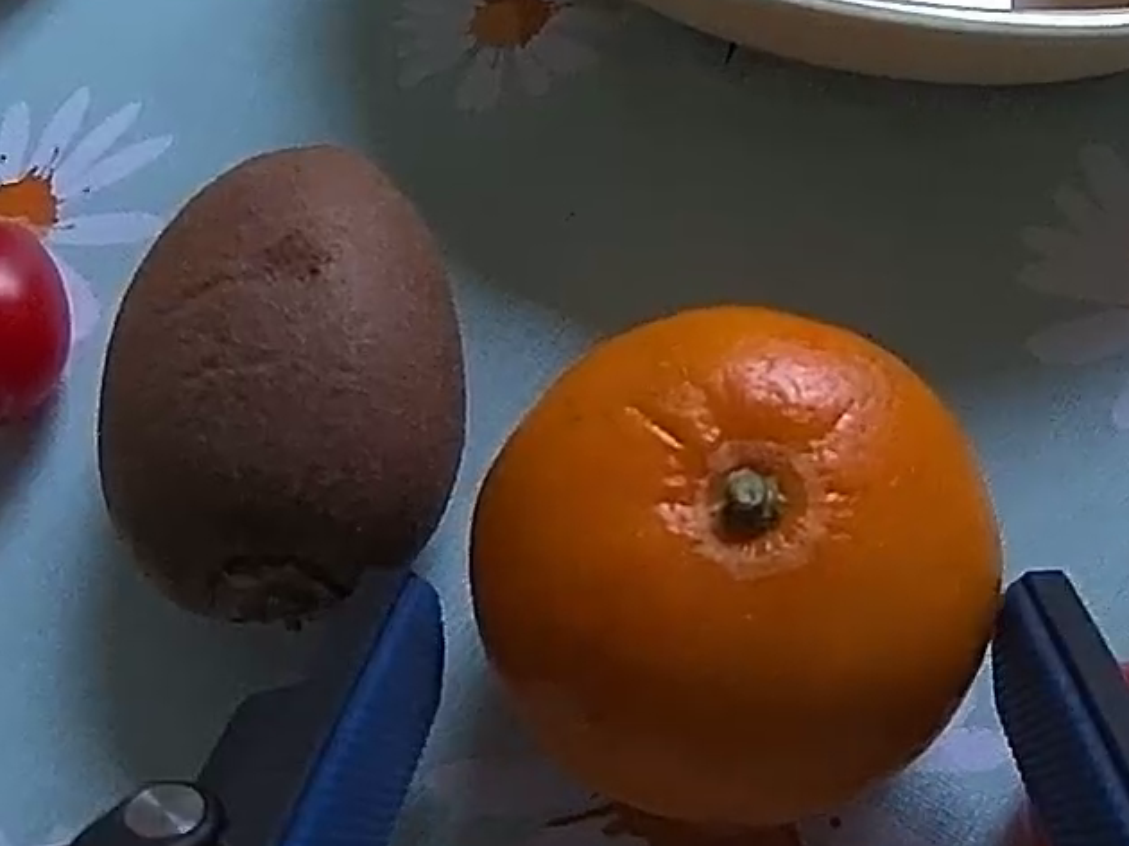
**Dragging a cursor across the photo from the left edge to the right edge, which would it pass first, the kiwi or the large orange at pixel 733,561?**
the kiwi

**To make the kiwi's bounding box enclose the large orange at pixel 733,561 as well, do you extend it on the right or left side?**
right

